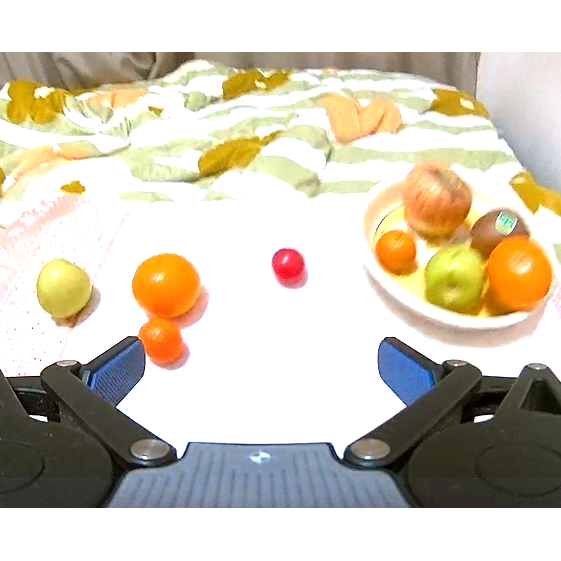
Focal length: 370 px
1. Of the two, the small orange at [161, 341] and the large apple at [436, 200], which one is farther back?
large apple
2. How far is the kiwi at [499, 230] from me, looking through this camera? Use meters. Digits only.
0.303
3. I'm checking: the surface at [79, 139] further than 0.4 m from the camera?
Yes.
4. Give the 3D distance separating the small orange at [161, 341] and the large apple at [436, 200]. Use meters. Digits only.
0.260
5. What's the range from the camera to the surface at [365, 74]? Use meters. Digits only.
1.136
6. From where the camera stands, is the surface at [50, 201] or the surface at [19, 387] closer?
surface at [19, 387]
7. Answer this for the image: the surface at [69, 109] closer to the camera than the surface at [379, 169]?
No.
